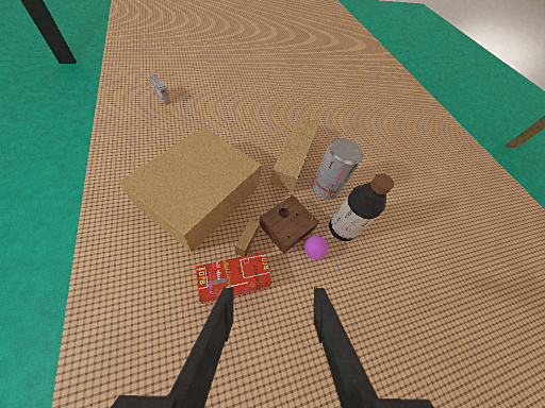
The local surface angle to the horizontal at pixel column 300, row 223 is 0 deg.
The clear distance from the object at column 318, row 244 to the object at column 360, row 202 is 3.7 centimetres.
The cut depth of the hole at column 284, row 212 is 1.2 centimetres.
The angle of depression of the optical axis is 57 deg.
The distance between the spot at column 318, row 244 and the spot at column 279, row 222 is 8.1 centimetres.
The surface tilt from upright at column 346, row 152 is 90 deg.
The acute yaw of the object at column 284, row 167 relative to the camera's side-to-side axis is 70 deg.
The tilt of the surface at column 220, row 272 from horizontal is 0 deg.
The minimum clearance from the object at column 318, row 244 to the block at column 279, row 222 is 1.0 centimetres.
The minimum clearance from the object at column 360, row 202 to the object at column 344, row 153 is 4.0 centimetres.
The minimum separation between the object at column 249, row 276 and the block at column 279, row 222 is 3.7 centimetres.
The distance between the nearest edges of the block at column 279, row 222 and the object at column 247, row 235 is 1.0 centimetres.
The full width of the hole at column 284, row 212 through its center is 2.2 centimetres.
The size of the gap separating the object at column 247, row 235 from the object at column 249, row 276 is 0.8 centimetres.
